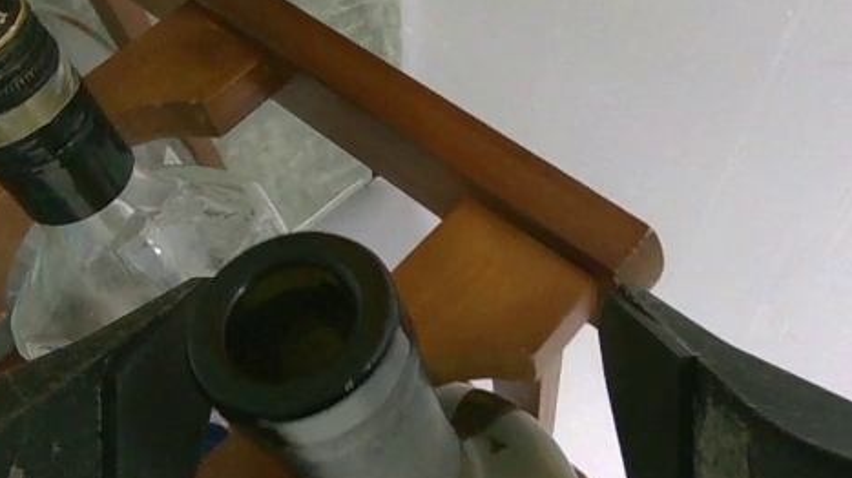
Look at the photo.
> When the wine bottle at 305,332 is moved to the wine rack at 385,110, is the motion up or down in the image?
up
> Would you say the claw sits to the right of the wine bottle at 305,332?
yep
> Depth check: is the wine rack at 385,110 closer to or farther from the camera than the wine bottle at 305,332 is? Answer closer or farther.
farther
